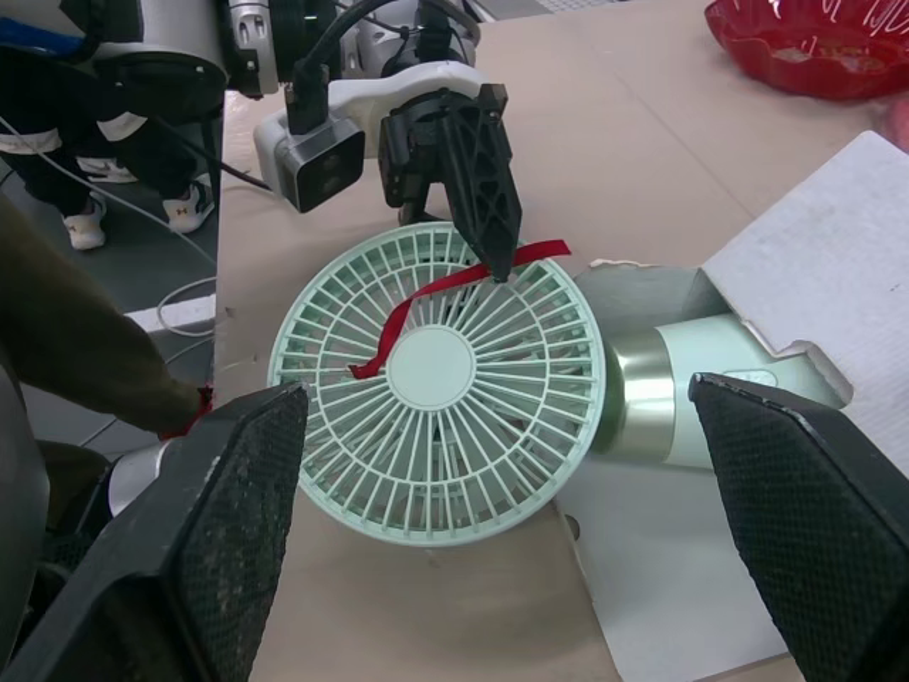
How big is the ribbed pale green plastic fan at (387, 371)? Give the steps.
Physical span ≈ 13.9 cm
Edges: (279, 331), (588, 446)
Apparent span = √((588 − 279)² + (446 − 331)²) = 330 px
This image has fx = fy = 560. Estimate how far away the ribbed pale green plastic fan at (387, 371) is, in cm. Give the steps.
Depth = focal length × physical span ÷ apparent span = 560 × 13.9 ÷ 330 = 23.6 cm
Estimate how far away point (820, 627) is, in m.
0.067
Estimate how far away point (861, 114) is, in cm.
48.3
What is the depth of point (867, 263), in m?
0.210
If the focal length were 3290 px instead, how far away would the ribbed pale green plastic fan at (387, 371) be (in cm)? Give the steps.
Depth = focal length × physical span ÷ apparent span = 3290 × 13.9 ÷ 330 = 138.6 cm
